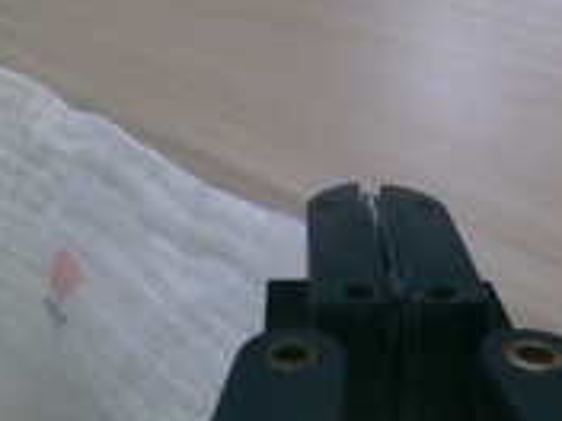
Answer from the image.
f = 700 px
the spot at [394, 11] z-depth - 43 cm.
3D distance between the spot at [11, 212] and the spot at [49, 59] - 28 cm.
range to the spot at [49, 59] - 48 cm.
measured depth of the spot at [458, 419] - 8 cm.
